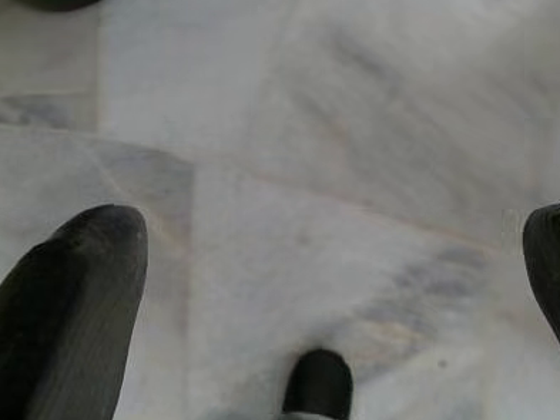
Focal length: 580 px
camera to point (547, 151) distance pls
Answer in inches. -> 25.3 in.
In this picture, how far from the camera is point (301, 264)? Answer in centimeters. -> 65.3 cm.
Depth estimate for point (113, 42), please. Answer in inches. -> 27.9 in.
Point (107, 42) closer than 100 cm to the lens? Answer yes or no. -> Yes.
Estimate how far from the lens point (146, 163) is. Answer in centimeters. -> 68.0 cm.
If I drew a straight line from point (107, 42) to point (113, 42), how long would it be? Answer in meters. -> 0.008 m.
